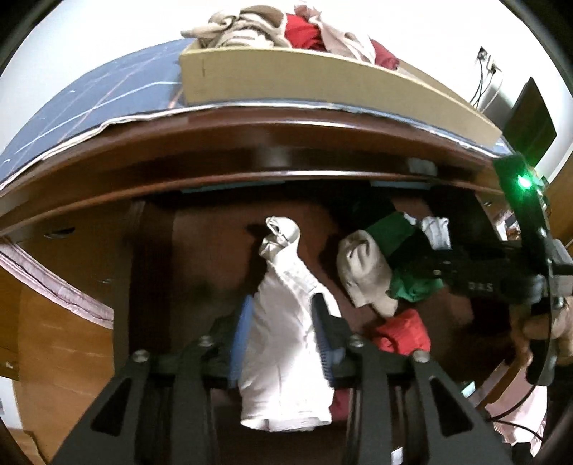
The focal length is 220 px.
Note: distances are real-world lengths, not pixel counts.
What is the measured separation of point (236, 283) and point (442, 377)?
0.634ft

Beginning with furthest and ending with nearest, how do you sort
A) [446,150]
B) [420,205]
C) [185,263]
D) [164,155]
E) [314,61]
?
1. [420,205]
2. [185,263]
3. [446,150]
4. [164,155]
5. [314,61]

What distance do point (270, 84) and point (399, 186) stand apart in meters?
0.285

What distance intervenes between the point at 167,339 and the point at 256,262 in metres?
0.120

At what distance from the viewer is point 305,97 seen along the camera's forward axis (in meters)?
0.114

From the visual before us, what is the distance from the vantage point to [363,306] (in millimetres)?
209

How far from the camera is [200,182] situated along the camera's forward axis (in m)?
0.144

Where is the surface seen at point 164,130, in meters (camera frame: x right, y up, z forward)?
(-0.064, 0.063, 0.098)

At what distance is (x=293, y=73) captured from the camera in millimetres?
97

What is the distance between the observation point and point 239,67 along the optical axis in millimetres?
89

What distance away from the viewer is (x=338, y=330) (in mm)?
92

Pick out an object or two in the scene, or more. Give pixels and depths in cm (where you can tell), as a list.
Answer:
- open drawer [201, 250]: 22.7 cm
- white underwear [283, 343]

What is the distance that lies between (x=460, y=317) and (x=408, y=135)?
0.258 meters

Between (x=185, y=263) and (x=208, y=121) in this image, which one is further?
(x=185, y=263)

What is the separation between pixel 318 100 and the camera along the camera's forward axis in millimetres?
116

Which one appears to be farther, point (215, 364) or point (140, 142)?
point (140, 142)

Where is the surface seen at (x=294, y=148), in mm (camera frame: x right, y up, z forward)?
(9, 60, 129)

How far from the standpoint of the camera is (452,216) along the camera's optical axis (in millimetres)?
252
